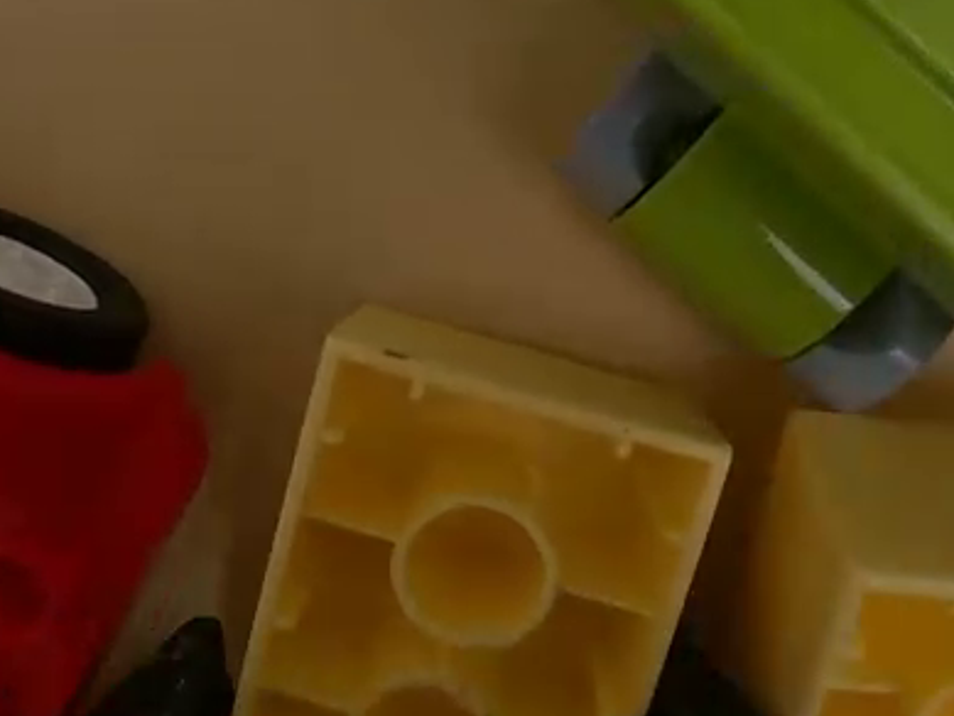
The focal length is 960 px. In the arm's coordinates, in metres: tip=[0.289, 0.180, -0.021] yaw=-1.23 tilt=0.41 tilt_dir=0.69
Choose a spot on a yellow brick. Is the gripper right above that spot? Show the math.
Yellow brick: at (479, 567)
Where the gripper would land: (415, 672)
Gap right in the picture ≈ 0.008 m
Gap up in the picture ≈ 0.015 m
Picture right, in the arm's axes = (cos(yaw), sin(yaw)) = (cos(-1.23), sin(-1.23)) = (0.334, -0.942)
Picture up, in the arm's axes = (-sin(yaw), cos(yaw)) = (0.942, 0.334)
Move = gap right × picture right + gap up × picture up = 0.008 × (0.334, -0.942) + 0.015 × (0.942, 0.334) = (0.017, -0.003) m
Target = tip + move = (0.289, 0.180) + (0.017, -0.003) = (0.306, 0.177) m
Length of the move = √(0.017² + (-0.003)²) = 0.017 m
Lined up (within 0.02 m)? 0.017 < 0.02, so yes
